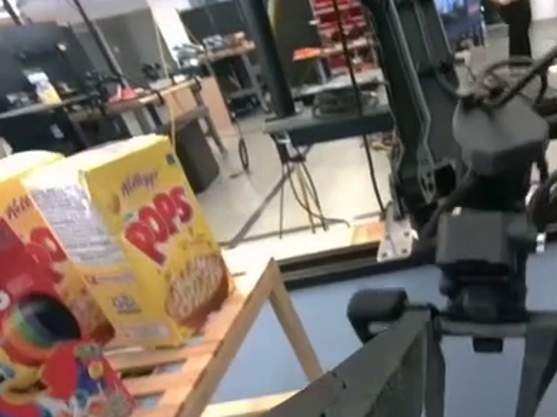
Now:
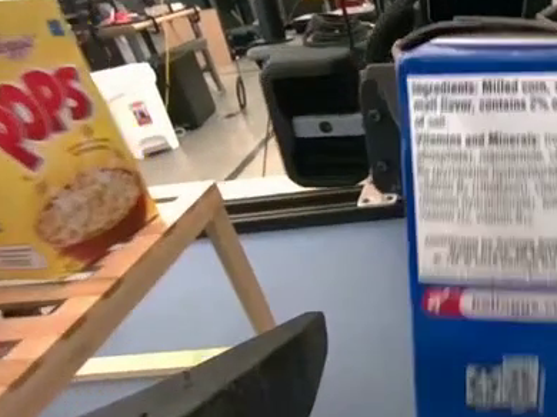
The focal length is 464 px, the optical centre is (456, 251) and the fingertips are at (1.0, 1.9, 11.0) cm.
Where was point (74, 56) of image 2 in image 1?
[181, 176]
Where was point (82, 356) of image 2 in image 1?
[204, 402]
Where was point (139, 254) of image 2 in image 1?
[231, 320]
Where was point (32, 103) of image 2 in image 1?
[158, 216]
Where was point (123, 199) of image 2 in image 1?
[214, 277]
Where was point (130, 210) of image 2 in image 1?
[218, 285]
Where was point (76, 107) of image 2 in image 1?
[183, 214]
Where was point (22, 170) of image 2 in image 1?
[156, 266]
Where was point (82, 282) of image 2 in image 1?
[194, 345]
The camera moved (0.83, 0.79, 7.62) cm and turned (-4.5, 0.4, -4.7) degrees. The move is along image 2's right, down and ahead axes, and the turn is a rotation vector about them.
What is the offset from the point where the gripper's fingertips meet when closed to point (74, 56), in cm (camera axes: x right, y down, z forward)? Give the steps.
In image 1: (181, 176)
Lens distortion: small
Corrected for the turn = (181, 176) rotated by (4.5, -0.4, 4.7) degrees = (180, 115)
Parallax in x = 180 - 74 = 106 px
Pixels from centre = 180 - 456 = -276 px
Depth = (focal length · move right - pixels from centre · move ahead) / parallax = (464 · 0.83 - (-276) · 7.62) / 106 = (385.12 - (-2103.12)) / 106 = 2488.24 / 106 = 23.5 cm
Right of the camera ≈ -19.6 cm
Down from the camera ≈ -10.0 cm
From the fingertips = (right, down, depth) - fingertips = (-19.6, -10.0, 23.5) - (1.0, 1.9, 11.0) = (-20.6, -11.9, 12.5) cm
Between the fingers? no
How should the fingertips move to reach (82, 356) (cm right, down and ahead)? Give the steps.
In image 1: (204, 402)
Lens distortion: small
Corrected for the turn = (204, 402) rotated by (4.5, -0.4, 4.7) degrees = (195, 342)
Parallax in x = 195 - 82 = 113 px
Pixels from centre = 195 - 456 = -261 px
Depth = (focal length · move right - pixels from centre · move ahead) / parallax = (464 · 0.83 - (-261) · 7.62) / 113 = (385.12 - (-1988.82)) / 113 = 2373.94 / 113 = 21.0 cm
Right of the camera ≈ -17.2 cm
Down from the camera ≈ 4.8 cm
From the fingertips = (right, down, depth) - fingertips = (-17.2, 4.8, 21.0) - (1.0, 1.9, 11.0) = (-18.2, 2.9, 10.0) cm
Between the fingers? no
